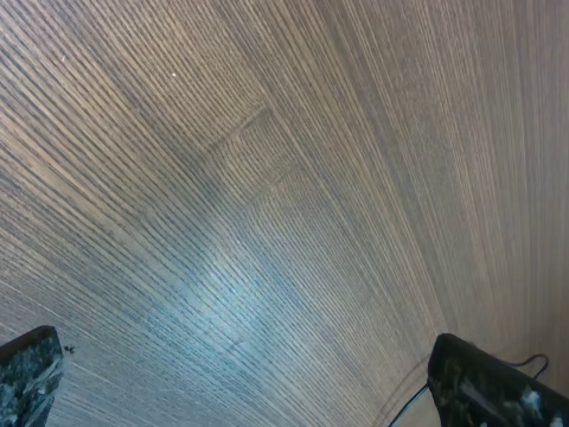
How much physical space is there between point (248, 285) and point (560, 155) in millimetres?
338

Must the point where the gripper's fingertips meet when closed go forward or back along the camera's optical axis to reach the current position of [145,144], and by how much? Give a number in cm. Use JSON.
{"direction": "forward", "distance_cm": 6.1}

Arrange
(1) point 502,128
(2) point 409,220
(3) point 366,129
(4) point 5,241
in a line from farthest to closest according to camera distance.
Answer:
(1) point 502,128
(2) point 409,220
(3) point 366,129
(4) point 5,241

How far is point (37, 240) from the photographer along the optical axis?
143 millimetres

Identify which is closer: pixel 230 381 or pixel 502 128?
pixel 230 381

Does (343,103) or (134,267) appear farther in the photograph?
(343,103)

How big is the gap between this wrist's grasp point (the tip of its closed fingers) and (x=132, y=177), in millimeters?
97

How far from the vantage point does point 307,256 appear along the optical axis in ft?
0.77

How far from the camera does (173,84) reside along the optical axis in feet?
0.51

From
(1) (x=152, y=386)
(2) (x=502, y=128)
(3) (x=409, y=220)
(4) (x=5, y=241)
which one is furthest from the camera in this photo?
(2) (x=502, y=128)

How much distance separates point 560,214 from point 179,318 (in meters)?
0.42

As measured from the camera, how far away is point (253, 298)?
22.0cm

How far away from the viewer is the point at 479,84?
0.898 ft

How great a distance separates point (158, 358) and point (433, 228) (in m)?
0.22

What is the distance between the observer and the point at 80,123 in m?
0.14

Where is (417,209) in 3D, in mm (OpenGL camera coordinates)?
(94, 3, -283)

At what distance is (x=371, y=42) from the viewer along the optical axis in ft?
0.68

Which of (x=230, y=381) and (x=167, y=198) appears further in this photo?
(x=230, y=381)

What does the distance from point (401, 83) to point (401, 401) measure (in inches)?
11.76

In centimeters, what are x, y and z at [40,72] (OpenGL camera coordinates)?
(-8.5, 4.9, -12.7)

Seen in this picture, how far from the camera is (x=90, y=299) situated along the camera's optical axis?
0.16m

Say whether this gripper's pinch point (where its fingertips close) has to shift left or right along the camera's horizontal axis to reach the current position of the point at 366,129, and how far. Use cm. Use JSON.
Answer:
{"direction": "right", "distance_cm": 5.6}

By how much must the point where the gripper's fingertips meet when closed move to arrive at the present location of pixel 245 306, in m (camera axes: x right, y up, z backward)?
(-0.013, -0.019, -0.125)

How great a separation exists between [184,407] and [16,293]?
12.0cm

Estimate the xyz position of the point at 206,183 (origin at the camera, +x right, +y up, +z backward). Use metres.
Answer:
(-0.037, 0.014, -0.179)

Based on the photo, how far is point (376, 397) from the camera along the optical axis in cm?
34.7

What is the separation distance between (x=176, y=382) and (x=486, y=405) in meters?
0.17
